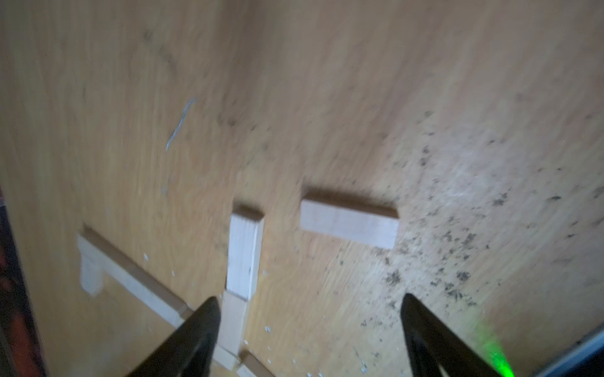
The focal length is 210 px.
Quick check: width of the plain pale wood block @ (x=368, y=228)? 0.023 meters
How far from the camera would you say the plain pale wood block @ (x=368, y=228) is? 0.154 meters
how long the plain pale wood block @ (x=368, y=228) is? 0.071 meters
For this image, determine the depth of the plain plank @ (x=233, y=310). 0.234 meters
